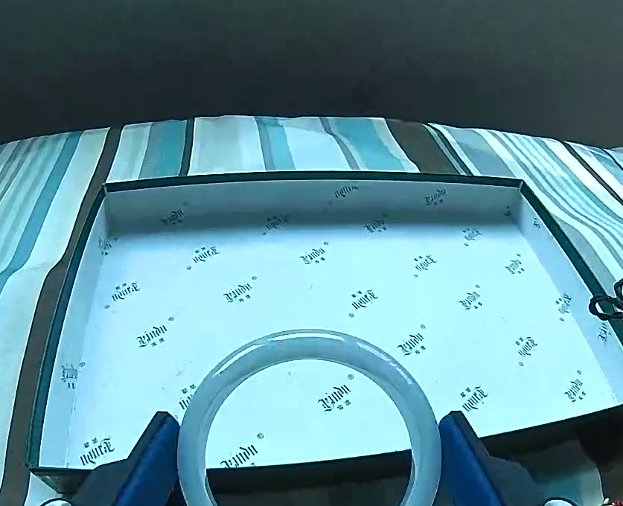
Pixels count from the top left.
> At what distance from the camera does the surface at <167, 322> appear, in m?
The camera is 0.264 meters from the surface at <167, 322>.
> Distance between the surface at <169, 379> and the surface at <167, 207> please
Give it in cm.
They're about 14.2 centimeters apart.
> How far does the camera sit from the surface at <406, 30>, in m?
The camera is 0.698 meters from the surface at <406, 30>.
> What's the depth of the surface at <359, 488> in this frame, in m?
About 0.197 meters.
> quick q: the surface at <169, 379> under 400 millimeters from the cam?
Yep
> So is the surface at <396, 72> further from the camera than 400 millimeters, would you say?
Yep
